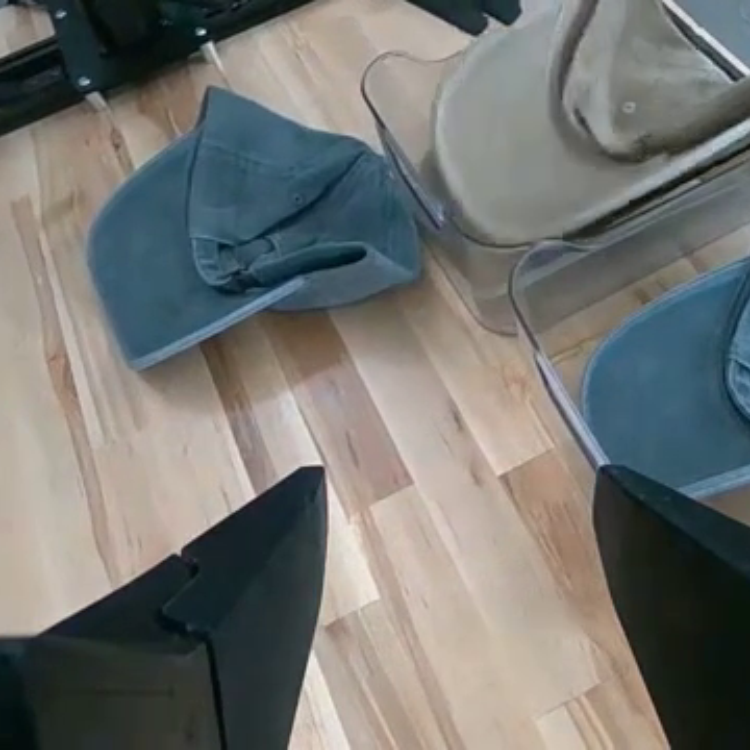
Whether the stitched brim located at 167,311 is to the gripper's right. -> No.
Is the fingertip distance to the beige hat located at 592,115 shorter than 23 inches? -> Yes.
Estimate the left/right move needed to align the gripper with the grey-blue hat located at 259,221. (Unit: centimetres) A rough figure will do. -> Estimate: 12 centimetres to the left.
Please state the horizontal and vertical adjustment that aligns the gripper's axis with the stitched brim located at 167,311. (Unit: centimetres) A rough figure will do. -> It's 18 centimetres to the left and 7 centimetres down.
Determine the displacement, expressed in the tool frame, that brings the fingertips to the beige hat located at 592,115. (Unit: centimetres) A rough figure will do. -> The fingertips will meet the beige hat located at 592,115 after a gripper-frame move of 11 centimetres to the right, 6 centimetres up and 39 centimetres forward.
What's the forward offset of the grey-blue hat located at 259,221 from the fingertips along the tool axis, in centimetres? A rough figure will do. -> The grey-blue hat located at 259,221 is 40 centimetres ahead.
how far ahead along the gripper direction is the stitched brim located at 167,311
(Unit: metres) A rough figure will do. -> Close to 0.36 metres.
